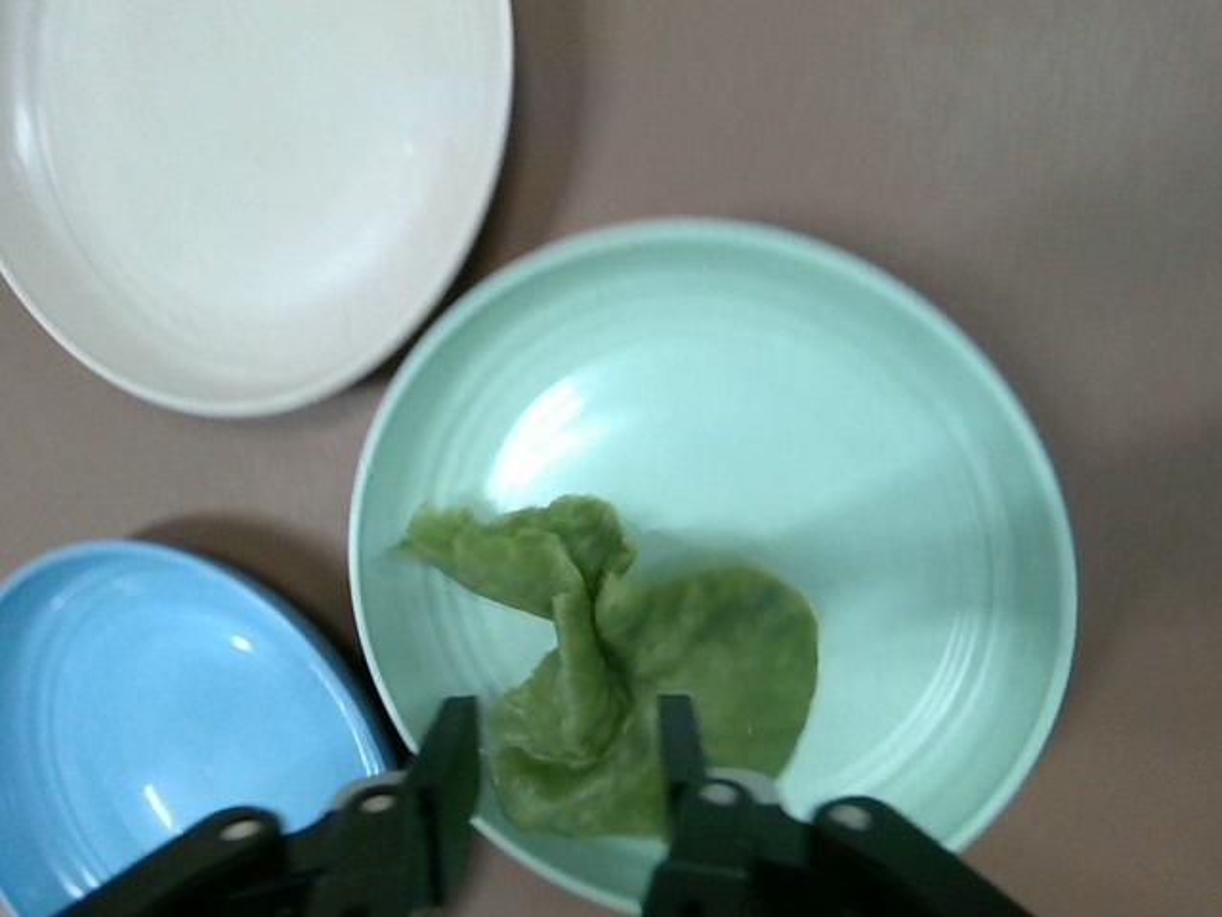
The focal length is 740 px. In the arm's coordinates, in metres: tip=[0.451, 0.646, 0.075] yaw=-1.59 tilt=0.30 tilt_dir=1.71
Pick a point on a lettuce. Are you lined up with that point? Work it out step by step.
Lettuce: pixel (611, 677)
Going straight down, the gripper lands at: (620, 651)
Error right in the picture ≈ -0.003 m
Error up in the picture ≈ -0.007 m
Picture right, in the arm's axes = (cos(yaw), sin(yaw)) = (cos(-1.59), sin(-1.59)) = (-0.019, -1.000)
Picture up, in the arm's axes = (-sin(yaw), cos(yaw)) = (1.000, -0.019)
Move = error right · picture right + error up · picture up = -0.003 · (-0.019, -1.000) + (-0.007) · (1.000, -0.019) = (-0.007, 0.003) m
New position = tip + move = (0.451, 0.646) + (-0.007, 0.003) = (0.444, 0.649) m
Distance to move = √((-0.007)² + 0.003²) = 0.008 m
Lined up (within 0.02 m)? 0.008 < 0.02, so yes
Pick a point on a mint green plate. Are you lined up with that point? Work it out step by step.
Mint green plate: pixel (898, 440)
Going straight down, the gripper lands at: (620, 651)
Error right in the picture ≈ 0.071 m
Error up in the picture ≈ 0.058 m
Picture right, in the arm's axes = (cos(yaw), sin(yaw)) = (cos(-1.59), sin(-1.59)) = (-0.019, -1.000)
Picture up, in the arm's axes = (-sin(yaw), cos(yaw)) = (1.000, -0.019)
Move = error right · picture right + error up · picture up = 0.071 · (-0.019, -1.000) + 0.058 · (1.000, -0.019) = (0.057, -0.072) m
New position = tip + move = (0.451, 0.646) + (0.057, -0.072) = (0.508, 0.574) m
Distance to move = √(0.057² + (-0.072)²) = 0.092 m
Lined up (within 0.02 m)? 0.092 ≥ 0.02, so no
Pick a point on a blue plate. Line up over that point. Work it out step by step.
Blue plate: pixel (134, 690)
Going straight down, the gripper lands at: (620, 651)
Error right in the picture ≈ -0.206 m
Error up in the picture ≈ -0.048 m
Picture right, in the arm's axes = (cos(yaw), sin(yaw)) = (cos(-1.59), sin(-1.59)) = (-0.019, -1.000)
Picture up, in the arm's axes = (-sin(yaw), cos(yaw)) = (1.000, -0.019)
Move = error right · picture right + error up · picture up = -0.206 · (-0.019, -1.000) + (-0.048) · (1.000, -0.019) = (-0.044, 0.207) m
New position = tip + move = (0.451, 0.646) + (-0.044, 0.207) = (0.407, 0.853) m
Distance to move = √((-0.044)² + 0.207²) = 0.212 m
Lined up to begin with (within 0.02 m)? 0.212 ≥ 0.02, so no
